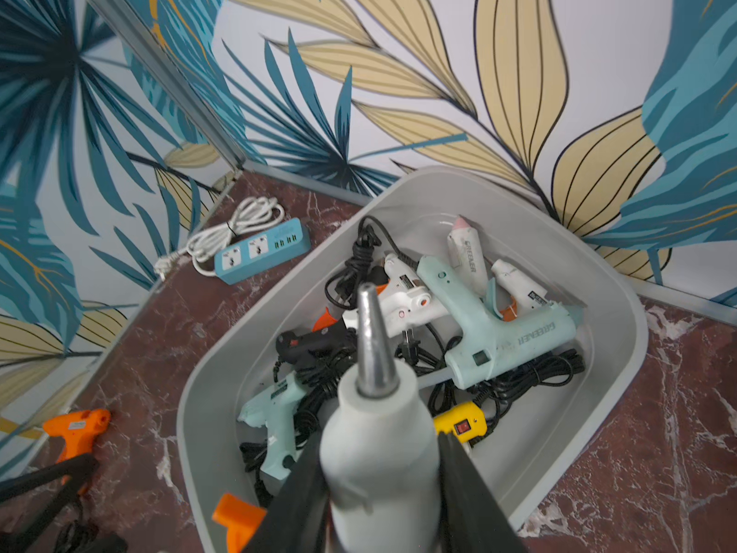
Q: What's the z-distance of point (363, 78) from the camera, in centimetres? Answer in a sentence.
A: By my estimate, point (363, 78) is 36.5 centimetres from the camera.
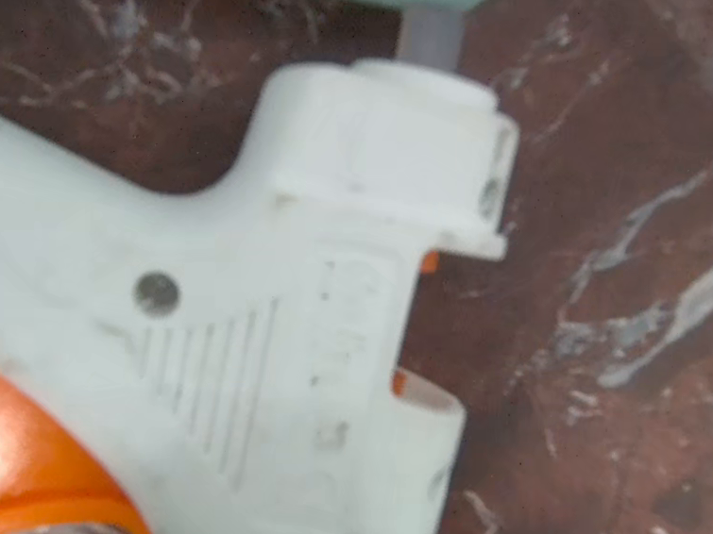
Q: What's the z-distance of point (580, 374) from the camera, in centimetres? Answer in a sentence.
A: By my estimate, point (580, 374) is 9.9 centimetres from the camera.
